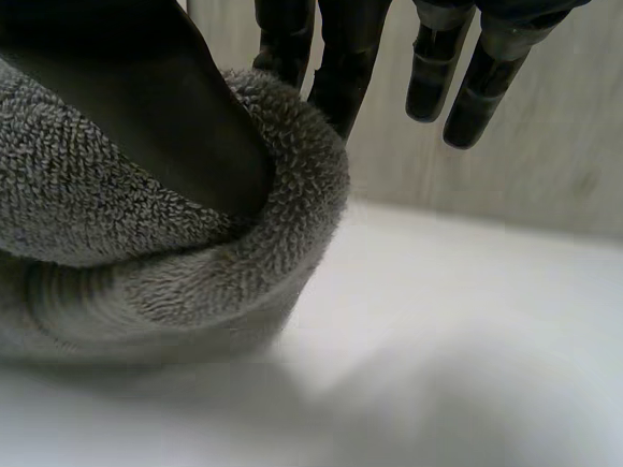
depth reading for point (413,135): 68.0 centimetres
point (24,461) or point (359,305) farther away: point (359,305)
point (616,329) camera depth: 33.0 centimetres
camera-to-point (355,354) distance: 26.9 centimetres
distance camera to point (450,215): 66.6 centimetres
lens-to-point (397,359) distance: 26.7 centimetres
